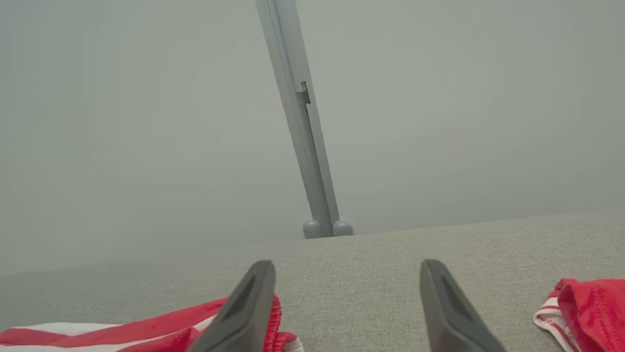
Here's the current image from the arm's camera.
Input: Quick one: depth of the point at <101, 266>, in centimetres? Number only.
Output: 47.7
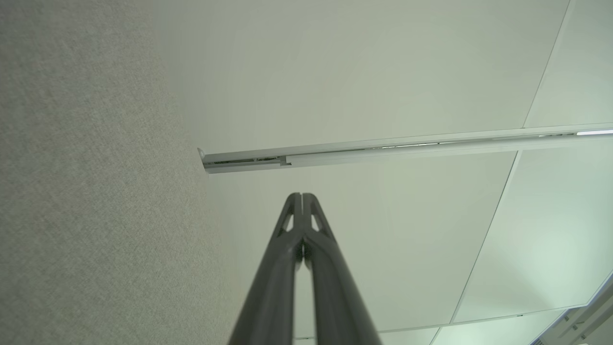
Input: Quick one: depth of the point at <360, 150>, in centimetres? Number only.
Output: 75.9
